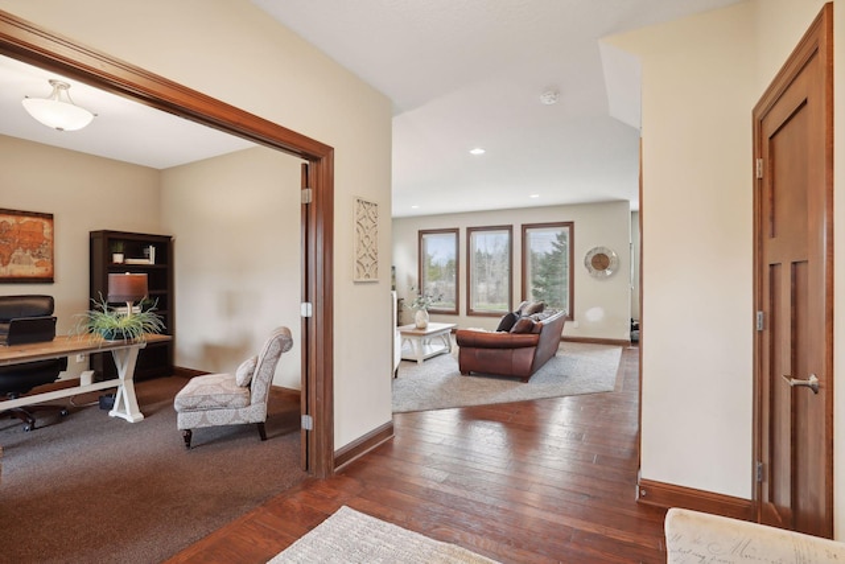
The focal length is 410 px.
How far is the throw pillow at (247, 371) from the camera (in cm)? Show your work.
Edges: (253, 356), (242, 387)
Actual span ≈ 26.3 cm
Span in the image = √((253 - 242)² + (387 - 356)²) = 33 px
Depth = focal length × actual span / span in the image = 410 × 26.3 / 33 = 326.8 cm
